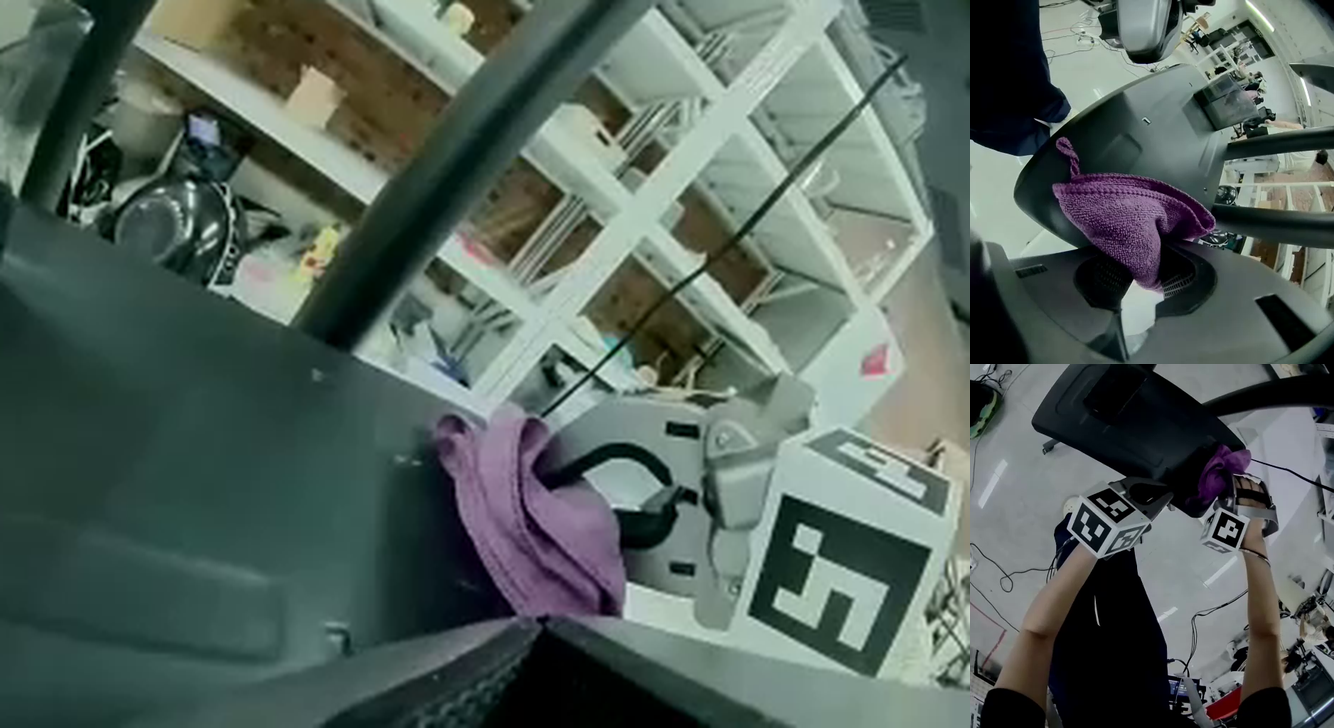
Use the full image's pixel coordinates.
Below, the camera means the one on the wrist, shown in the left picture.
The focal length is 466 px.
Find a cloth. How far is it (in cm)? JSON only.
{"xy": [525, 515], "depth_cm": 21.7}
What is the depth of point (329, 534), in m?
0.169
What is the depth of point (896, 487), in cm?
13.6
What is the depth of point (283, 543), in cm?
15.0
